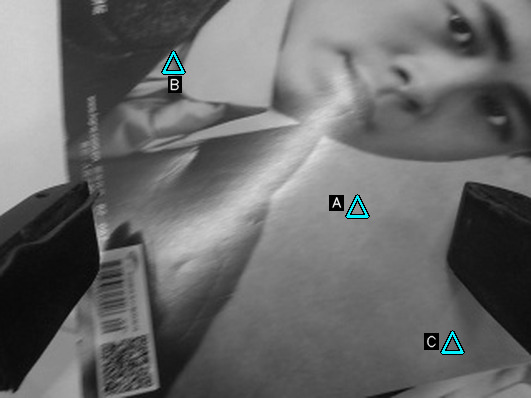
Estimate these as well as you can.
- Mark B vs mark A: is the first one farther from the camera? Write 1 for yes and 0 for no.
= 1
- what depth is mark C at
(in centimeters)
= 8.6
